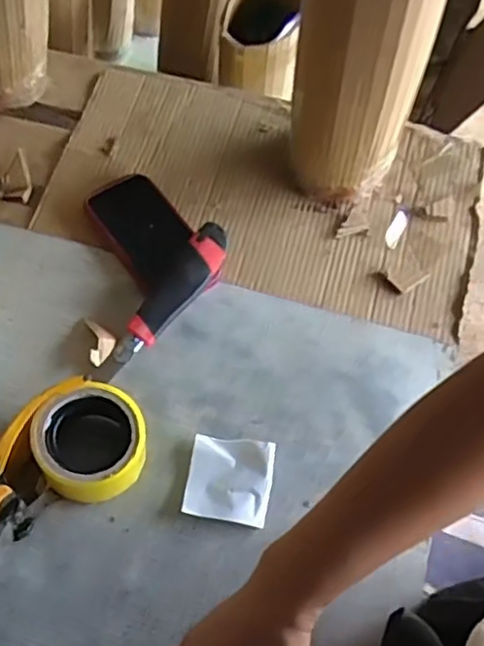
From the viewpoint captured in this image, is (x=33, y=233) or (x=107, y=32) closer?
(x=33, y=233)

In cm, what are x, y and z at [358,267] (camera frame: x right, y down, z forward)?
(11.1, -4.9, 69.9)

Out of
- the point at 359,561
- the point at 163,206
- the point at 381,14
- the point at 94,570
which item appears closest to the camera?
the point at 359,561

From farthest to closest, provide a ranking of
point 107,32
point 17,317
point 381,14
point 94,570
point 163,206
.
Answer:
point 107,32
point 163,206
point 17,317
point 381,14
point 94,570

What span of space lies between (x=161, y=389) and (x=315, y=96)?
0.306 metres

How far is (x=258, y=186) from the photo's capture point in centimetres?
73.5

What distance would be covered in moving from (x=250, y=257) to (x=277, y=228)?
0.048 meters

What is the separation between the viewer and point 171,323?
63.2 cm

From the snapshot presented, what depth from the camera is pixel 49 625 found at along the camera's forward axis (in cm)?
46.9

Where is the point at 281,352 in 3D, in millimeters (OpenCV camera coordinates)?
(35, 31, 634)

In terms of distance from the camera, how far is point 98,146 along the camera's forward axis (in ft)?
2.443

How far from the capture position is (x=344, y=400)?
61.1cm

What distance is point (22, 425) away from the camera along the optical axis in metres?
0.499

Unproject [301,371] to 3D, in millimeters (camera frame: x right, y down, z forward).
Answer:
(53, 48, 625)

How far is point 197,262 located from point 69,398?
0.186 m

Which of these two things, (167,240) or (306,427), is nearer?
(306,427)

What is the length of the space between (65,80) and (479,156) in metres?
0.465

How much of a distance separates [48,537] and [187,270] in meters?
0.281

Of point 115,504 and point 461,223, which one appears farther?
point 461,223

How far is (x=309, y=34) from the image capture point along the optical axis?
624 mm

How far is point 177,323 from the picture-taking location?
63.4 cm

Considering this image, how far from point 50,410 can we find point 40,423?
0.59 inches

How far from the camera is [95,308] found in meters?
0.628
